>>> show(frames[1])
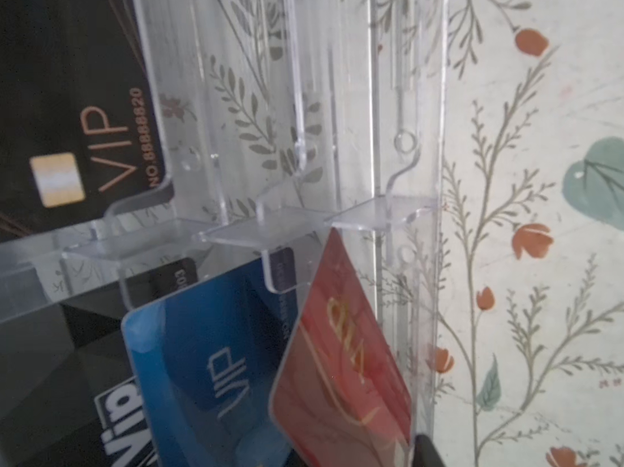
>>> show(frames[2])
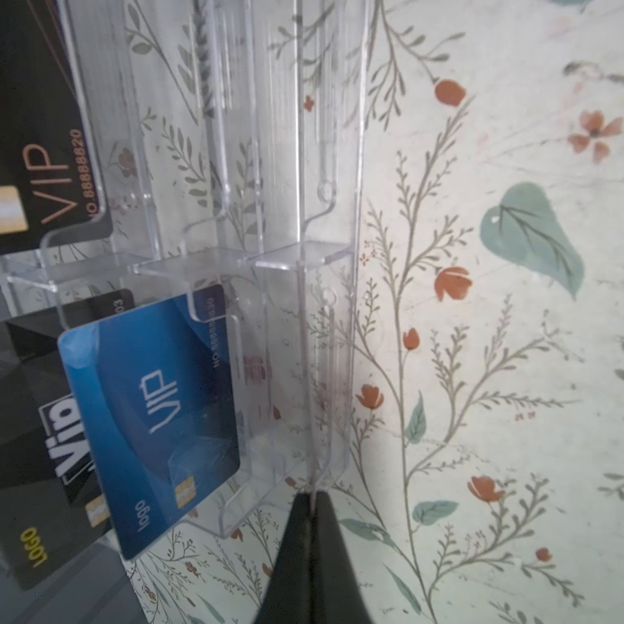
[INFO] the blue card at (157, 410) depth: 5 inches
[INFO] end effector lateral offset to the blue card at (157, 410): Left 2 inches
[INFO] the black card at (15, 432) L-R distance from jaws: Left 3 inches
